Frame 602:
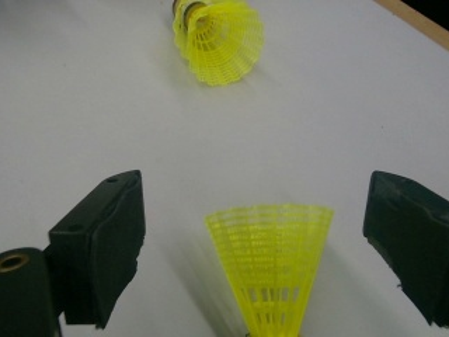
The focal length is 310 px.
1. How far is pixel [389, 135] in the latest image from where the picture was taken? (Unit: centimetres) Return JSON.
{"estimate_cm": 25.3}
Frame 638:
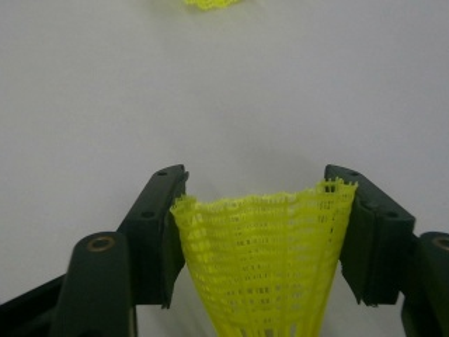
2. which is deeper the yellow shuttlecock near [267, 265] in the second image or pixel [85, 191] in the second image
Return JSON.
{"estimate": "pixel [85, 191] in the second image"}
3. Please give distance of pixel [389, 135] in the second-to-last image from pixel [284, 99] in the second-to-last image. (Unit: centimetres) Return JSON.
{"estimate_cm": 9.3}
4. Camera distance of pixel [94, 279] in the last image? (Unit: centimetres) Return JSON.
{"estimate_cm": 5.6}
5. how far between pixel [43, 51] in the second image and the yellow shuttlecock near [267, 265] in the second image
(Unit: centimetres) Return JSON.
{"estimate_cm": 16.5}
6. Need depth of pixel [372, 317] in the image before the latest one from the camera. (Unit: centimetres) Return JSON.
{"estimate_cm": 16.8}
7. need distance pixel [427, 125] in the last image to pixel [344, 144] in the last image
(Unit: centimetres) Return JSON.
{"estimate_cm": 4.7}
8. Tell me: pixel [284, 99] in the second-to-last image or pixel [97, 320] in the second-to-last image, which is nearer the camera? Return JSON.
{"estimate": "pixel [97, 320] in the second-to-last image"}
